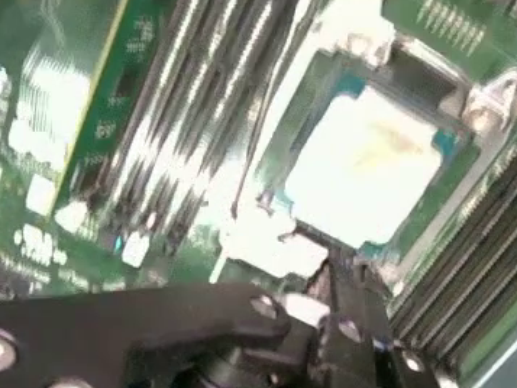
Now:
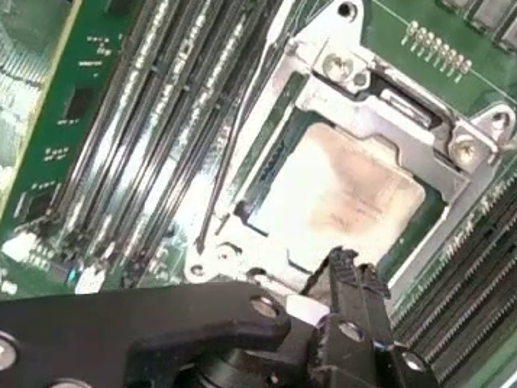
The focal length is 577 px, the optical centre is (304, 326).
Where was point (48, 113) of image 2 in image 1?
[101, 91]
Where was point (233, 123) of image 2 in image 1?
[264, 98]
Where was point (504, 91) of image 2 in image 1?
[515, 59]
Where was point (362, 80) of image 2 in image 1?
[383, 54]
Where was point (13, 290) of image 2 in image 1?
[64, 260]
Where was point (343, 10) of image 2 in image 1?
out of view
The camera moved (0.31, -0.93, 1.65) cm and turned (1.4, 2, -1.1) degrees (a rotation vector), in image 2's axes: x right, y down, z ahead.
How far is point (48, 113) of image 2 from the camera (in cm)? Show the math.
Match in image 1: (101, 91)
Lens distortion: small
Corrected for the turn = (101, 91) rotated by (-1.4, -2, 1.1) degrees = (85, 100)
Shift in x = 85 - 48 = 37 px
Pixels from centre = 85 - 304 = -219 px
Depth = (focal length × move right - pixels from centre × move ahead) / shift = (577 × 0.31 - (-219) × 1.65) / 37 = (178.87 - (-361.35)) / 37 = 540.22 / 37 = 14.6 cm
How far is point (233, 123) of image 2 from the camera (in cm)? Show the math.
Match in image 1: (264, 98)
Lens distortion: small
Corrected for the turn = (264, 98) rotated by (-1.4, -2, 1.1) degrees = (248, 113)
Shift in x = 248 - 233 = 15 px
Pixels from centre = 248 - 304 = -56 px
Depth = (focal length × move right - pixels from centre × move ahead) / shift = (577 × 0.31 - (-56) × 1.65) / 15 = (178.87 - (-92.4)) / 15 = 271.27 / 15 = 18.1 cm
